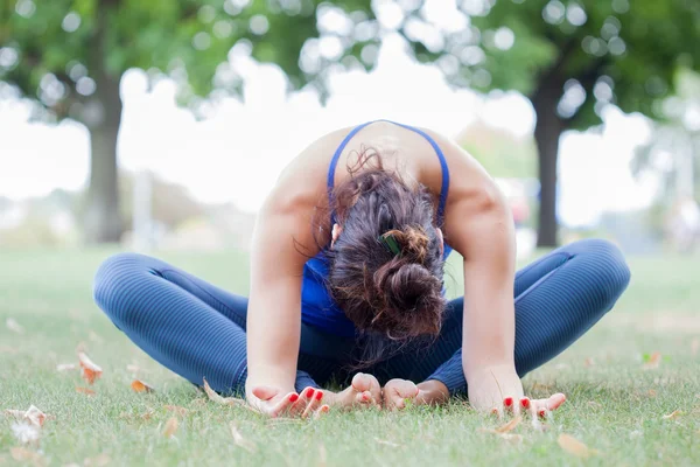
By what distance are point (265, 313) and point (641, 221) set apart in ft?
118

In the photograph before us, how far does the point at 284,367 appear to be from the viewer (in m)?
2.44

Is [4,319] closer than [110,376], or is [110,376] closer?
[110,376]

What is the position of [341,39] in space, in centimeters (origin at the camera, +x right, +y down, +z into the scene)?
(-15, -330, 1486)

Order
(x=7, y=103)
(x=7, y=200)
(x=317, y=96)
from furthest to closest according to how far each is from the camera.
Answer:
(x=7, y=200)
(x=7, y=103)
(x=317, y=96)

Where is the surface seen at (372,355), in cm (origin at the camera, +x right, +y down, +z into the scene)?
(7, 39, 278)

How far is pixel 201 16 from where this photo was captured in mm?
13844

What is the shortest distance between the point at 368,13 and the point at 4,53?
7.48m

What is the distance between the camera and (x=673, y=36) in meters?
15.4

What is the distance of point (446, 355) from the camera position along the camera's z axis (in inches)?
114

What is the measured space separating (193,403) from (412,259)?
2.80 feet

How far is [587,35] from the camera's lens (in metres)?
16.2

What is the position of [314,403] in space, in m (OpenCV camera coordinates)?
(-0.09, 0.45, 2.33)

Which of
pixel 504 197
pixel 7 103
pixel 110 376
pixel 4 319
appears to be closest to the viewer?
pixel 504 197

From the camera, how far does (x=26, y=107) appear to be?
60.2 ft

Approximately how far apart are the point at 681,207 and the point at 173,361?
99.0 ft

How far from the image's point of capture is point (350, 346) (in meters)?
2.87

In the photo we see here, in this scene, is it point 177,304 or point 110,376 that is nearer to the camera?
point 177,304

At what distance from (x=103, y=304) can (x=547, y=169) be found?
15099 millimetres

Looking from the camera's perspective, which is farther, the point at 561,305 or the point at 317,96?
the point at 317,96

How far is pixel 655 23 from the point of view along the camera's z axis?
15.0m

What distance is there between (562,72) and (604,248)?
14447 millimetres

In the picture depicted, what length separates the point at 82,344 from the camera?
457 centimetres
